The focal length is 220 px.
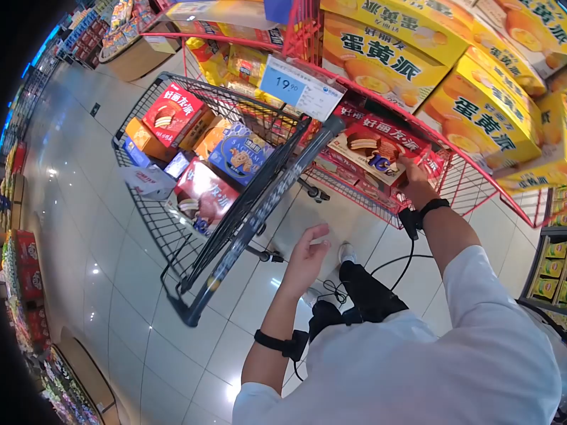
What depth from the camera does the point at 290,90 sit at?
347 millimetres

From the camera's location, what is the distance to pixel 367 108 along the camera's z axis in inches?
29.18

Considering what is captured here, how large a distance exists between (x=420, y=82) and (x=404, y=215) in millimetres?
284

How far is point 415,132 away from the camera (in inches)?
21.04

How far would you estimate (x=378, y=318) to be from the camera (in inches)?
19.75

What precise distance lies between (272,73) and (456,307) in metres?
0.473

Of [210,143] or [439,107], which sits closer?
[439,107]

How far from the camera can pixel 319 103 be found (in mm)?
345

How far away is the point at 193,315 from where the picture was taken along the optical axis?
37.4 centimetres

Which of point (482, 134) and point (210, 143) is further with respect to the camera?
point (210, 143)

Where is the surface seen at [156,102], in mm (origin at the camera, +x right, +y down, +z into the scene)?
(-566, -466, 733)

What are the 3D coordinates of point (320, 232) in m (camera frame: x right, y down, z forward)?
(0.079, 0.044, 0.458)

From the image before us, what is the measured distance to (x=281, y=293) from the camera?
1.236ft

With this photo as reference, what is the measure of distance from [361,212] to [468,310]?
42.41 inches

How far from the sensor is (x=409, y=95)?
1.091 ft

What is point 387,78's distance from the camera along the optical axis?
333mm

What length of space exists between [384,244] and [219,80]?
1251 millimetres

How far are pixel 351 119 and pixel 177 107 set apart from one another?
0.690 metres

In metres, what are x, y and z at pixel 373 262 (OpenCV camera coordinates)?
(0.525, 0.300, 1.189)

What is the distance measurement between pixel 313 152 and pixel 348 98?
0.577m
